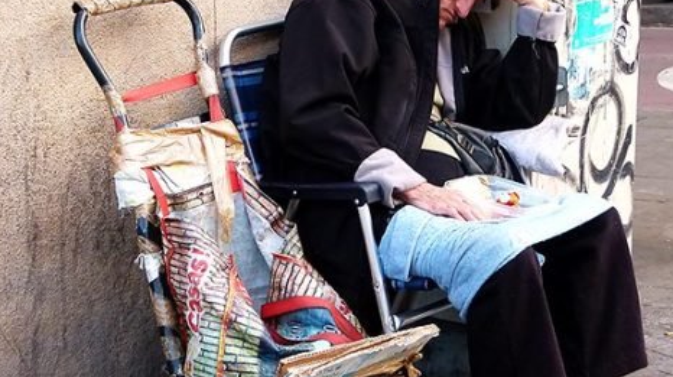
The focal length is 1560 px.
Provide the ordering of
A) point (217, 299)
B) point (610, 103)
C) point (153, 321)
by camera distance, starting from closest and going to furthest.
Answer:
1. point (217, 299)
2. point (153, 321)
3. point (610, 103)

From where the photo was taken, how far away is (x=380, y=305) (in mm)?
3463

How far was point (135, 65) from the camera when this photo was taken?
12.2ft

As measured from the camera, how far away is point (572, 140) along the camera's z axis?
4.46 meters

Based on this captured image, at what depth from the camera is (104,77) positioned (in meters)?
3.44

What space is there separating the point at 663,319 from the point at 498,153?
1178 mm

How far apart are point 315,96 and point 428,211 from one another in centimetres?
37

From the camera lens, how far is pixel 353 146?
352 centimetres

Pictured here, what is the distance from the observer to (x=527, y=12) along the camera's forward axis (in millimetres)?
3957

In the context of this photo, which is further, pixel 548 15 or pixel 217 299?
pixel 548 15

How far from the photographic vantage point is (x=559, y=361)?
337 centimetres

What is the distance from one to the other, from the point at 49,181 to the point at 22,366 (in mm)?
435

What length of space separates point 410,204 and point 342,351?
505 millimetres

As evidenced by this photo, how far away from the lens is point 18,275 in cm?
360

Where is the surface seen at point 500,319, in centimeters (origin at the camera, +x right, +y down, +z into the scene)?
(35, 28, 335)

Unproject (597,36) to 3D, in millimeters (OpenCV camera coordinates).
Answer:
(758, -441, 4518)

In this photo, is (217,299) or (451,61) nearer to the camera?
(217,299)

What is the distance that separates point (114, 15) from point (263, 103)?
41 cm

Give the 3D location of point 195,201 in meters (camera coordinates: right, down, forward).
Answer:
(-0.31, 0.03, 3.45)

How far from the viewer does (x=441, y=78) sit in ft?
13.3

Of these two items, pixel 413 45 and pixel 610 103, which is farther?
pixel 610 103

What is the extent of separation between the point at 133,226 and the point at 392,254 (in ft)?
2.32

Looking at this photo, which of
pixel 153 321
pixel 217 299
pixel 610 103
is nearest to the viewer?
pixel 217 299
